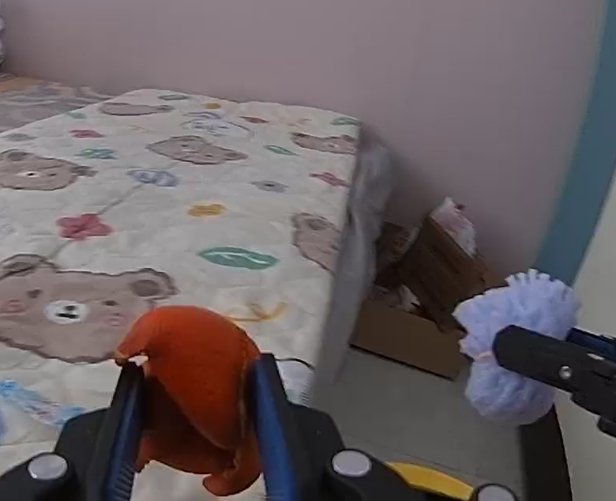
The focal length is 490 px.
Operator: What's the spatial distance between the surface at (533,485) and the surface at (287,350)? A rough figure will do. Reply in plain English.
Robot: Straight-line distance, the surface at (533,485) to the surface at (287,350): 39 inches.
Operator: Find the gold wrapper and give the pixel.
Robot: I can't find the gold wrapper in this picture.
